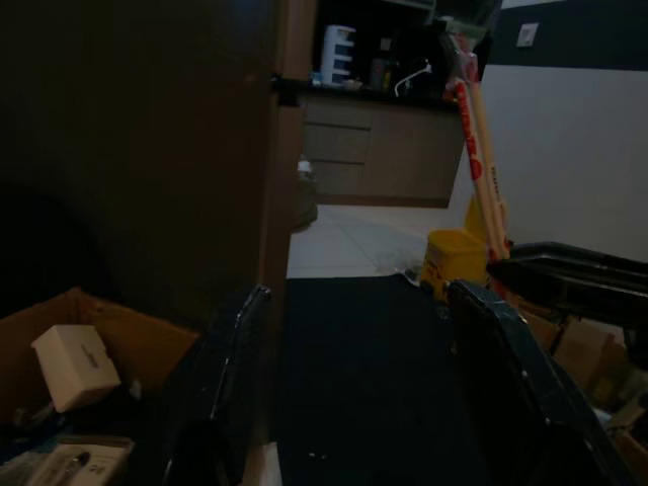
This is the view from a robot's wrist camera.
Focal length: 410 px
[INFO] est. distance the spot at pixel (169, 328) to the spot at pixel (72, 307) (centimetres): 15.1
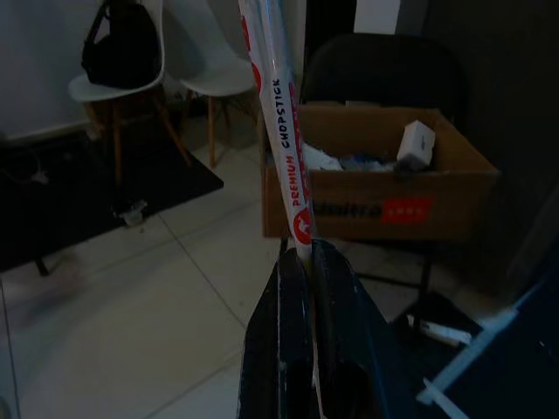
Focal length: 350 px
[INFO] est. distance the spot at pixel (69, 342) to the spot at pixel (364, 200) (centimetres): 87.7
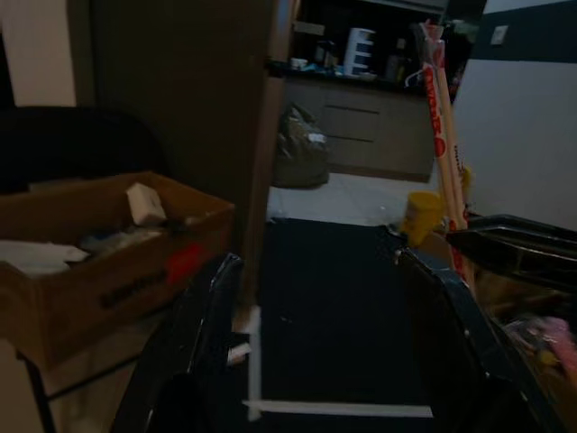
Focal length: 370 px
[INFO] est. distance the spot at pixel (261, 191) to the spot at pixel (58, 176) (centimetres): 52.6
